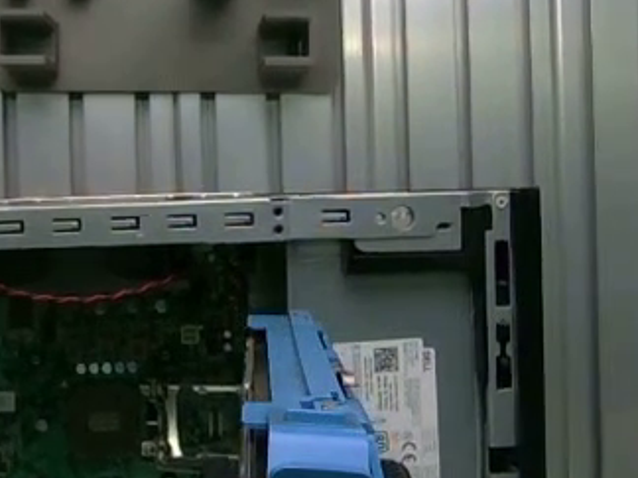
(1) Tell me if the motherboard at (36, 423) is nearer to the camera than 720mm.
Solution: yes
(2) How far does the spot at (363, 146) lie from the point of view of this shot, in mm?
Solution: 479
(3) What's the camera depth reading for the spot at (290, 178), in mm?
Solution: 471
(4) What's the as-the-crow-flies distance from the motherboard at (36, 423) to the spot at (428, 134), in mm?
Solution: 290
